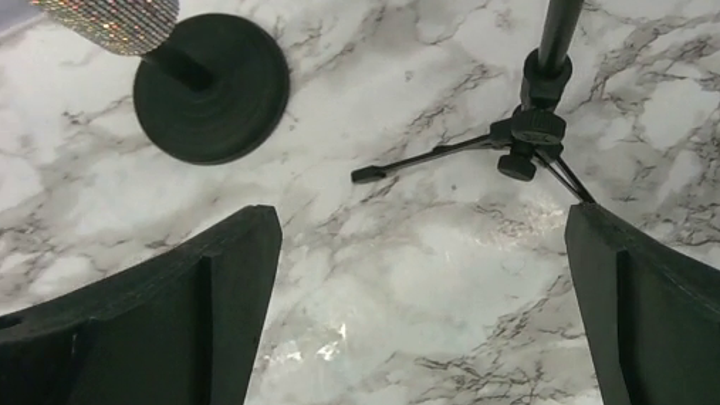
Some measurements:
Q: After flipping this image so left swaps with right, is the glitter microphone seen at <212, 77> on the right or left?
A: right
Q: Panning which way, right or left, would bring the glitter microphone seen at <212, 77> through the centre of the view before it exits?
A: left
